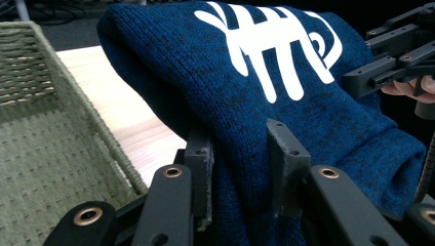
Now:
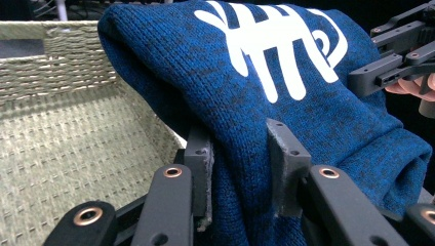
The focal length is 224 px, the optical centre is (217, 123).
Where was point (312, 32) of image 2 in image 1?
moved
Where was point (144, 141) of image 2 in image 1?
[85, 164]
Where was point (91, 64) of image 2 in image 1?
[15, 74]
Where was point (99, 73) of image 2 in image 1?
[28, 84]
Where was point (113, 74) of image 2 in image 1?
[49, 84]
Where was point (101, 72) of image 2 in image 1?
[31, 83]
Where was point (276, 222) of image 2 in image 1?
moved
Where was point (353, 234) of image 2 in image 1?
on the gripper
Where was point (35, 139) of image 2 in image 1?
out of view
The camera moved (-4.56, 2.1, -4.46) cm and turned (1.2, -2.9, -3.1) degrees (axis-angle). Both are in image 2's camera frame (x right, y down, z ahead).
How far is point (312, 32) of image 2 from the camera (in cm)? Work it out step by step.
Same point in image 1: it moved, so can't triangulate
Depth by eye ≈ 16.1 cm
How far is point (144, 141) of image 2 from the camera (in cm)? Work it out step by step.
Same point in image 1: (85, 164)
Lens distortion: small
Corrected for the turn = (85, 164) rotated by (-1.2, 2.9, 3.1) degrees = (97, 161)
Disparity in x = 97 - 144 = -47 px
Pixels from centre = 97 - 217 = -120 px
Depth = (focal length * move right - pixels from centre * move ahead) / disparity = (224 * (-4.56) - (-120) * (-4.46)) / (-47) = (-1021.44 - 535.2) / (-47) = -1556.64 / (-47) = 33.1 cm
